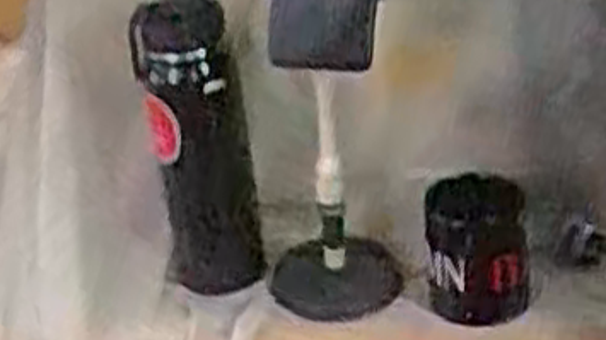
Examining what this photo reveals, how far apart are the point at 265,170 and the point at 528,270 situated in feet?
0.856

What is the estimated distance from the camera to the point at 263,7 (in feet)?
3.294

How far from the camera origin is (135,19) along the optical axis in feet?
3.513

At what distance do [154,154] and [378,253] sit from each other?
0.223 m

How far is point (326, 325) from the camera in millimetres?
1089

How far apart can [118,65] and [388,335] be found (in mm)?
331

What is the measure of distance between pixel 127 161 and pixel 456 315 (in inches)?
12.88

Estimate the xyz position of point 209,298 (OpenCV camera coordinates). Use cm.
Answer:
(-8.3, 11.4, 111.2)

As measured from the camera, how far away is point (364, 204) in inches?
45.05

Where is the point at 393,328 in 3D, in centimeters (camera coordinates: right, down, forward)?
(7.5, 13.3, 106.1)

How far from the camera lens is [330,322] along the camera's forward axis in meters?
1.090

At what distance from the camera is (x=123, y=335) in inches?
42.88

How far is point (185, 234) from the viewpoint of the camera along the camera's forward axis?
3.640 feet

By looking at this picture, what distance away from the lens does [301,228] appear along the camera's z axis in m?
1.155

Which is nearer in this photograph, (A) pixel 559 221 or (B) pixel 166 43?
(B) pixel 166 43

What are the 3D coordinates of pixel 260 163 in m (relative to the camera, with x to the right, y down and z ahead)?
(-0.040, -0.006, 1.173)

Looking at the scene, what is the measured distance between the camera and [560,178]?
1.090 m

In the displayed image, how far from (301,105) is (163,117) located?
118mm

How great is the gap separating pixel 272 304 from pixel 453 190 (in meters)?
0.188
